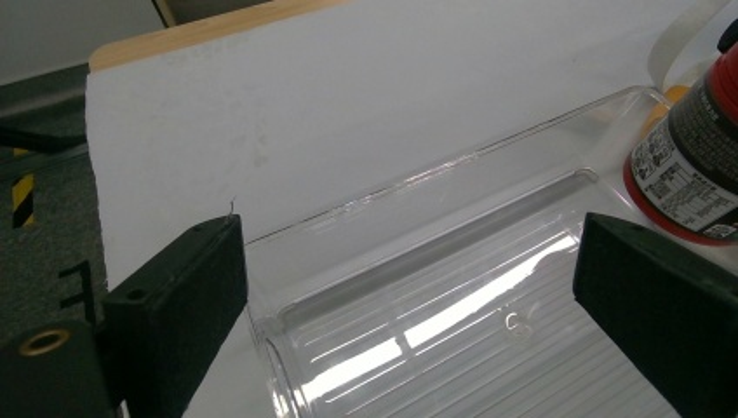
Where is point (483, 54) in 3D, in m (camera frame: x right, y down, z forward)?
(0.111, -0.151, 0.368)

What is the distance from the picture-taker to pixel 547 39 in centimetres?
38.3

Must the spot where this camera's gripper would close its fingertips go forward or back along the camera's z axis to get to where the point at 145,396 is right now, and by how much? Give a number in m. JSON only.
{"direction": "back", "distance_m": 0.049}

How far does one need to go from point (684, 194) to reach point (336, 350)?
188mm

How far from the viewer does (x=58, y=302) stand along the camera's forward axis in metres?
0.876

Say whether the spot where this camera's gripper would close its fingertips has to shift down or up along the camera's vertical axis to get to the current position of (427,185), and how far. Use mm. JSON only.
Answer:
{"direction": "up", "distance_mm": 25}

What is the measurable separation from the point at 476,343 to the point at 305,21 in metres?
0.361

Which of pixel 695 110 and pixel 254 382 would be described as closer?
pixel 695 110

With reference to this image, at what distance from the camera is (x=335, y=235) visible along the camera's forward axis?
258 mm

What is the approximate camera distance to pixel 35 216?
100.4cm

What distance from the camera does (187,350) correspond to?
0.233ft

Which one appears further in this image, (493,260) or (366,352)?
(493,260)

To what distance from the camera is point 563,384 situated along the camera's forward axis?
0.204 metres

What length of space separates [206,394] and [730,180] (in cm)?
26.5

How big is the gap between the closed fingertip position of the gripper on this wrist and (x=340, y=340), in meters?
0.129

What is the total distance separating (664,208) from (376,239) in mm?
157

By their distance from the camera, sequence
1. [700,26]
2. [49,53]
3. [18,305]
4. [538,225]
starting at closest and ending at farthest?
[538,225] → [700,26] → [18,305] → [49,53]

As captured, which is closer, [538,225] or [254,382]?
[254,382]

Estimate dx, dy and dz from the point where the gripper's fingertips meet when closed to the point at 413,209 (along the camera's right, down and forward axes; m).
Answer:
(0.022, -0.007, 0.155)

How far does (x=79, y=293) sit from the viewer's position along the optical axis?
2.903ft

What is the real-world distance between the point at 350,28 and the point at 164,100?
0.197 m

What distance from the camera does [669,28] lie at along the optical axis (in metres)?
0.298

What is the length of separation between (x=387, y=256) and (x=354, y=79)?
0.185 m

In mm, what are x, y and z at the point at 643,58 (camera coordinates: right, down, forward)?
(266, -146, 363)

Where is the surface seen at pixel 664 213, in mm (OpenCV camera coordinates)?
(140, 2, 178)

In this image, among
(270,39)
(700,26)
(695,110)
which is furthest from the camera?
(270,39)

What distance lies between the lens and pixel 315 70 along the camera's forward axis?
35.8 centimetres
